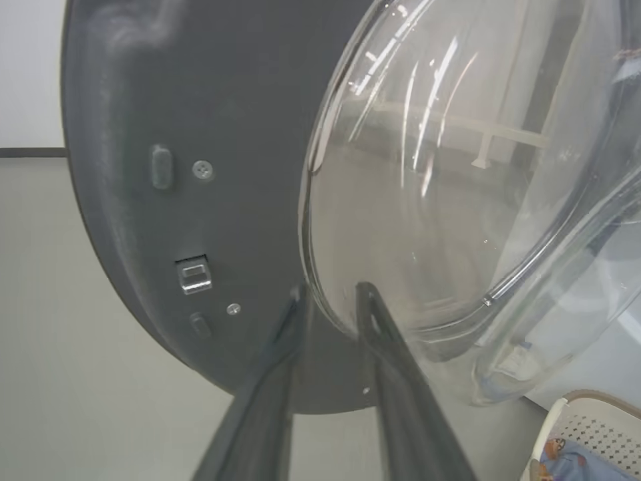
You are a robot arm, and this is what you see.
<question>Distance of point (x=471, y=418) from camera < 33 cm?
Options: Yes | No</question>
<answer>No</answer>
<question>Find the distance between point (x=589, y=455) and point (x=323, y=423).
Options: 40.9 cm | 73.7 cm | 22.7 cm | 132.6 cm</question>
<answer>40.9 cm</answer>
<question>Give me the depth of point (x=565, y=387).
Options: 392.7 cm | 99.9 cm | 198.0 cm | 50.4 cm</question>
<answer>50.4 cm</answer>
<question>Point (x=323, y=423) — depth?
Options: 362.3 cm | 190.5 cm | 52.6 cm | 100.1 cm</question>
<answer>52.6 cm</answer>
